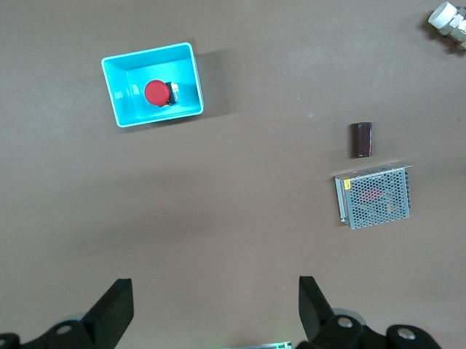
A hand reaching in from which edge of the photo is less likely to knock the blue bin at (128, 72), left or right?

right

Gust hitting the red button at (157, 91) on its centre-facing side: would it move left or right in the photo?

left

